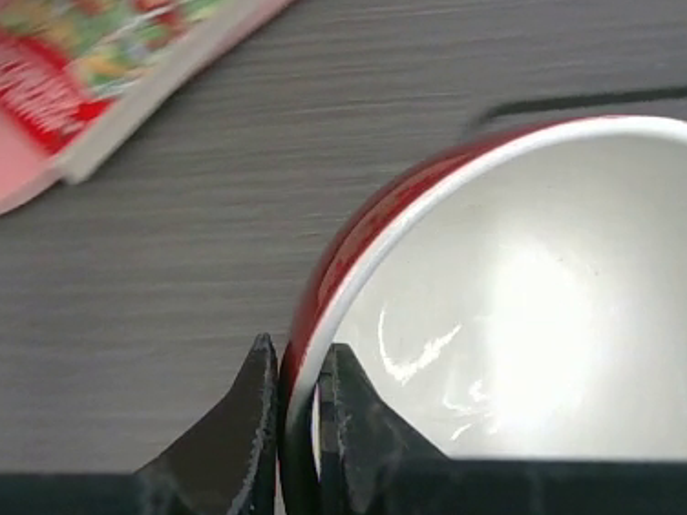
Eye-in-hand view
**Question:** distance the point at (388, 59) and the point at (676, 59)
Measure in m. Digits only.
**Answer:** 0.169

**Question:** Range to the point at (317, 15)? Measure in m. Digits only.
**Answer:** 0.473

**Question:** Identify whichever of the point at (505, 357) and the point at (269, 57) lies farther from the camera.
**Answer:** point at (269, 57)

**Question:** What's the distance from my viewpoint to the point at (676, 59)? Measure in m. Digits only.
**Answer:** 0.421

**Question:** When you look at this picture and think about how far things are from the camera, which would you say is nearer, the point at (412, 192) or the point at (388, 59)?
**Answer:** point at (412, 192)

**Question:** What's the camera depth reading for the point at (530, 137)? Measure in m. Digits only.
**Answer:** 0.124

